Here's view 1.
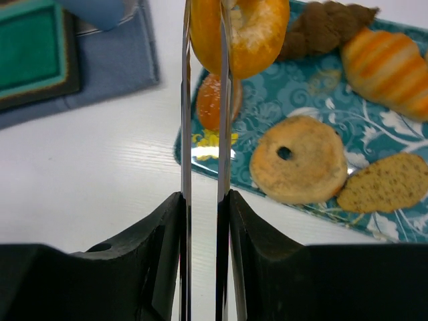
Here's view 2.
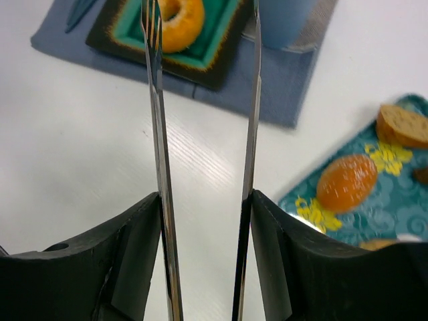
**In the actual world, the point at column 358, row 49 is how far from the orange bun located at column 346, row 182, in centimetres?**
21.0

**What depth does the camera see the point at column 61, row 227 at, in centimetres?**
34.6

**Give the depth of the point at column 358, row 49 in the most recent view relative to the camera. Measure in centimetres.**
37.9

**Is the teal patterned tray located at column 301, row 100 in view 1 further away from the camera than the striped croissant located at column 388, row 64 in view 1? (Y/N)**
Y

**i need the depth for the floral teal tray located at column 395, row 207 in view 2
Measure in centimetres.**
33.3

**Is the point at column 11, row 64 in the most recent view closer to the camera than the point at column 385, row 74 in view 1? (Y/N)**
N

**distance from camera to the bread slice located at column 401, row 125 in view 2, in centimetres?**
31.1

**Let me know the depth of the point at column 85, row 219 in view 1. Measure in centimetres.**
38.0

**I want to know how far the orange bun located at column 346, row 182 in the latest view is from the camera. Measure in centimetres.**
30.0

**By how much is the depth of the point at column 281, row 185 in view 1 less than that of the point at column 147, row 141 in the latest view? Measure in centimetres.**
6.5

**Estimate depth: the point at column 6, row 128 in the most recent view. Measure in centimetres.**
37.4

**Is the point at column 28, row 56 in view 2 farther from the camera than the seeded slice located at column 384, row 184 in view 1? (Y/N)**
Y

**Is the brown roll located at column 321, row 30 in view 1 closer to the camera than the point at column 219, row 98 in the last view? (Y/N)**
Y

